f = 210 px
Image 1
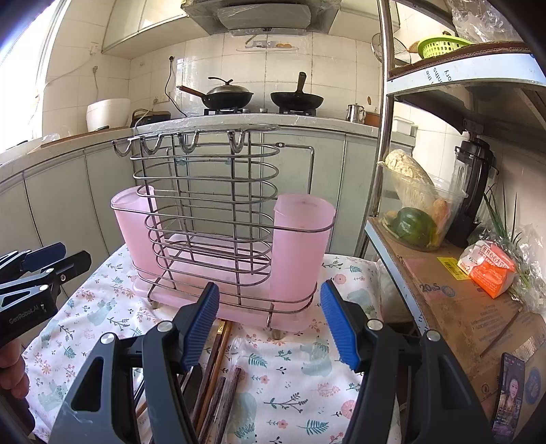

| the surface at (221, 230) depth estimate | 116.8 cm. |
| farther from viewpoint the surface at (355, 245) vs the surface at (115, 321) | The surface at (355, 245). |
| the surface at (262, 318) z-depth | 23.9 cm. |
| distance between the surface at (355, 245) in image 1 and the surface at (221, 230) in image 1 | 76.9 cm. |
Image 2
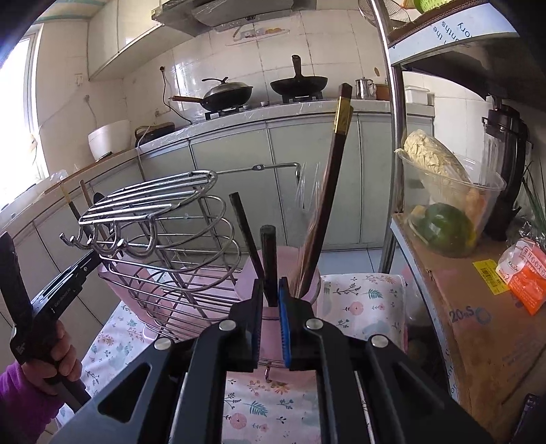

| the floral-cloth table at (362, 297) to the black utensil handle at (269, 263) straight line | 23.4 cm. |
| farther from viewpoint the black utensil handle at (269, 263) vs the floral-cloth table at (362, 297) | The floral-cloth table. |
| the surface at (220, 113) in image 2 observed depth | 108.5 cm. |
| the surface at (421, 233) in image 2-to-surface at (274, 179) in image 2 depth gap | 62.2 cm. |
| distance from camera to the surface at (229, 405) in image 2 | 19.1 cm. |
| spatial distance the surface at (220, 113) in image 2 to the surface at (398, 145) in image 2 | 106.0 cm. |
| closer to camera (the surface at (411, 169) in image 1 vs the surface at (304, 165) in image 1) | The surface at (411, 169) in image 1. |
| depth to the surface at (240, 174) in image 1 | 100.3 cm. |
